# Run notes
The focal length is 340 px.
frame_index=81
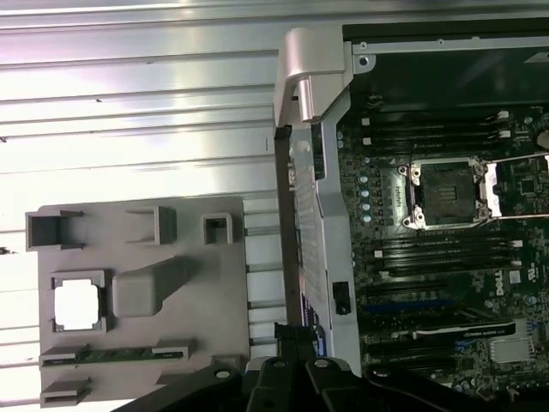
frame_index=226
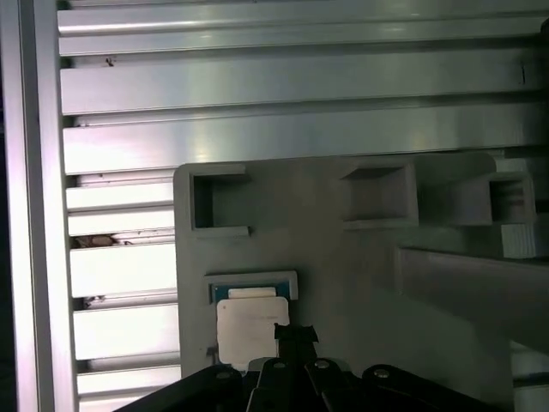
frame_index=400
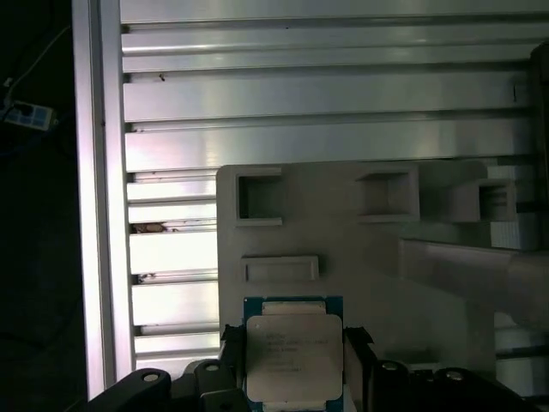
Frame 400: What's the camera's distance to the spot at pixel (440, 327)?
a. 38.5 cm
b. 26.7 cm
b.
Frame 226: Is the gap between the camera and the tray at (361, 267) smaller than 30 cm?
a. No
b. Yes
b.
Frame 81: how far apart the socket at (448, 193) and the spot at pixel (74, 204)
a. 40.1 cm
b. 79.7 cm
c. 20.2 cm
a.
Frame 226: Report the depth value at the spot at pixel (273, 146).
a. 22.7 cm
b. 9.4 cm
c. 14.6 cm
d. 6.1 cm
a.
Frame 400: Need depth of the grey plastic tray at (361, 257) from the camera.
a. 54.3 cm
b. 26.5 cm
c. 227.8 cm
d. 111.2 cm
b.
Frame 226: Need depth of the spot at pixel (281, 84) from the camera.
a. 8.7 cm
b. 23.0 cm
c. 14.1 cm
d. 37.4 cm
b.
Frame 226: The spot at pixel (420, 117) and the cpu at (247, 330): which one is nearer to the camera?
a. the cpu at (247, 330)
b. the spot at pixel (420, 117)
a.
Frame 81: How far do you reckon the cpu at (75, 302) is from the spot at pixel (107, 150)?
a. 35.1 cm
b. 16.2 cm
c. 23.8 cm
b.
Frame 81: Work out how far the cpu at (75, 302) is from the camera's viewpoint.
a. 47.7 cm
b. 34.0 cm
b.
